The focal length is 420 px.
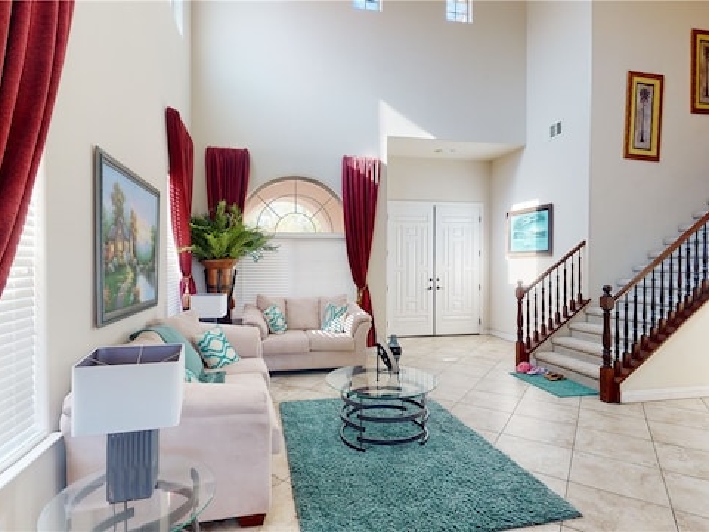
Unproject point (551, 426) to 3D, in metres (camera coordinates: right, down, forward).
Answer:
(1.49, 1.22, 3.28)

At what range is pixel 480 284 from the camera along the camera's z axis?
710 cm

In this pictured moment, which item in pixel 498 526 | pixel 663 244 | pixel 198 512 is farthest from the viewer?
pixel 663 244

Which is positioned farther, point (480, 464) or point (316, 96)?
point (316, 96)

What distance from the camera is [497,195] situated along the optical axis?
6.94 meters

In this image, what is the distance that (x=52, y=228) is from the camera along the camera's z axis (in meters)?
1.76

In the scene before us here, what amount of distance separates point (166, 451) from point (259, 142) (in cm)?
434

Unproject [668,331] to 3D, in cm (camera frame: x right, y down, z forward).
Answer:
(284, 60, 397)

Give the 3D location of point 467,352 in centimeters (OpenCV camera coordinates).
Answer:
(152, 117, 580)

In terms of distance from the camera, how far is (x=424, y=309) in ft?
22.7

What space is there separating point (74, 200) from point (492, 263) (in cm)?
626

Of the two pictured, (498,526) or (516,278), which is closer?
(498,526)

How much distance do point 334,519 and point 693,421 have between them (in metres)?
3.03

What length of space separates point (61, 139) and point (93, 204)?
1.43ft

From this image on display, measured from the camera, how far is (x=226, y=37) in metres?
5.29

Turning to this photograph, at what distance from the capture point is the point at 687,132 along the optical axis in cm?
527

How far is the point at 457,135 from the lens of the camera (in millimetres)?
5937

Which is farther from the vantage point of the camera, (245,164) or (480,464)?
(245,164)

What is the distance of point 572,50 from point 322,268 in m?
4.09

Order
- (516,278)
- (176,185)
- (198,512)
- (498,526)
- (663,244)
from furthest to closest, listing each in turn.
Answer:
1. (516,278)
2. (663,244)
3. (176,185)
4. (498,526)
5. (198,512)

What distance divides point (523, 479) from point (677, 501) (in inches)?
29.1

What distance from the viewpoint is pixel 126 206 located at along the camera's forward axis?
8.67ft

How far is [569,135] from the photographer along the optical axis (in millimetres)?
5311
